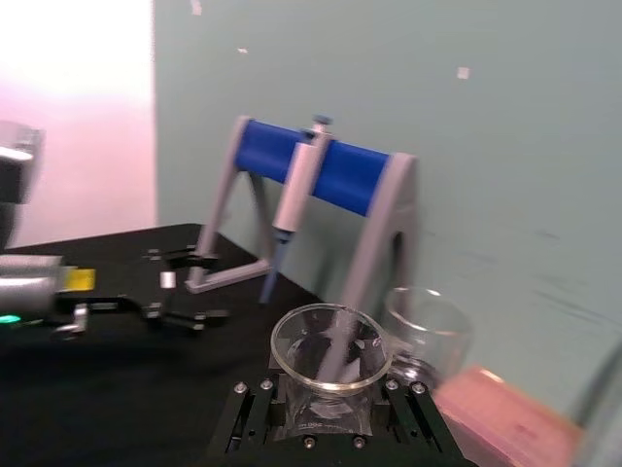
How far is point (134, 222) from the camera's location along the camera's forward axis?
1.097 metres

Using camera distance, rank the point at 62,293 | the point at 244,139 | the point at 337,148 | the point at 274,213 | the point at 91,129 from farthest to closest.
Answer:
the point at 91,129 → the point at 274,213 → the point at 244,139 → the point at 337,148 → the point at 62,293

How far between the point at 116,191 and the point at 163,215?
0.138m

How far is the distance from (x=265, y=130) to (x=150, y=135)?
0.640 m

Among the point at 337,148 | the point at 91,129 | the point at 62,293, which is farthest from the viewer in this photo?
the point at 91,129

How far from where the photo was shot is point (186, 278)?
64.0cm

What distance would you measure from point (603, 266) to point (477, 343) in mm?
160

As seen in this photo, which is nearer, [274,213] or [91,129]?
[274,213]

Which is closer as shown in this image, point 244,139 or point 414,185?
point 414,185

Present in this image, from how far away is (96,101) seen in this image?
3.028 feet

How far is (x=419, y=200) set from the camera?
478 millimetres

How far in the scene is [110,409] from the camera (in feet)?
1.243

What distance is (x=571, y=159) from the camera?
13.92 inches

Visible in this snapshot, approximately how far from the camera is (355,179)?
0.420m

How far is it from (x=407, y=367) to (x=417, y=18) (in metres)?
0.394

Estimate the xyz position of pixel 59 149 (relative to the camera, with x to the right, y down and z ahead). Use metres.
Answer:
(-0.599, -0.203, 0.912)

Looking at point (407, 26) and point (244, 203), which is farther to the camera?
point (244, 203)

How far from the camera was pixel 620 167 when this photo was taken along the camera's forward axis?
32.8 centimetres

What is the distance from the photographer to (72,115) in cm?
90.2

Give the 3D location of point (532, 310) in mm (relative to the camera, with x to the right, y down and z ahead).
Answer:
(236, 81, 401)

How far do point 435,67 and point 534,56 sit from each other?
0.103 metres

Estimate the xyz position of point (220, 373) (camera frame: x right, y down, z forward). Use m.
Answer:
(-0.104, 0.163, 0.447)

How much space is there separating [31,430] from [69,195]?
2.501 ft
